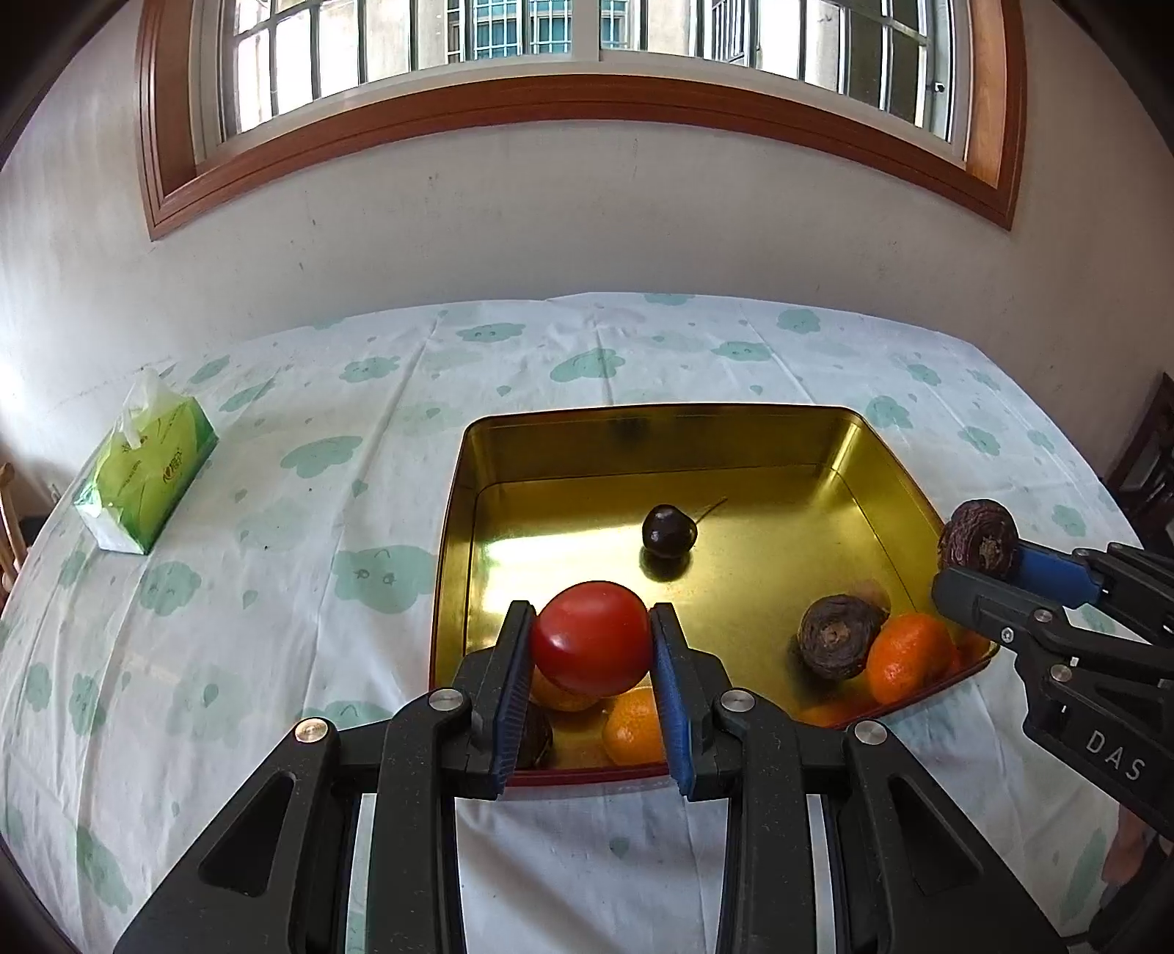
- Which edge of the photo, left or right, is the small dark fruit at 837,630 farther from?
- Left.
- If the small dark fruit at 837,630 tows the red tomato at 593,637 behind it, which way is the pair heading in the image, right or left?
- Right.
